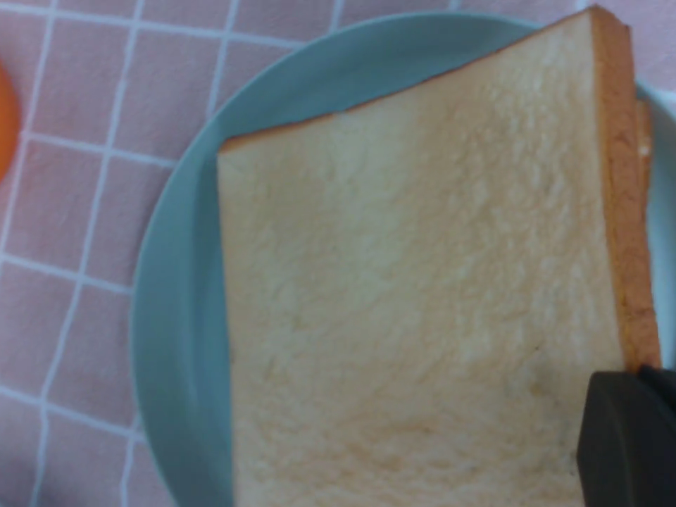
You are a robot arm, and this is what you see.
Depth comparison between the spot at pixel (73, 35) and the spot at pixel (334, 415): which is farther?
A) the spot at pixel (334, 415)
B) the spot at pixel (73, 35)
B) the spot at pixel (73, 35)
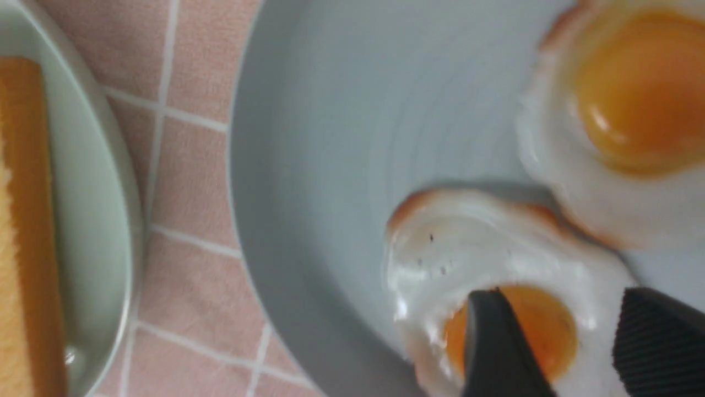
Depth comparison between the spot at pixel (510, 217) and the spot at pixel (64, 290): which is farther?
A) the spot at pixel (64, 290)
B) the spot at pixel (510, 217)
A) the spot at pixel (64, 290)
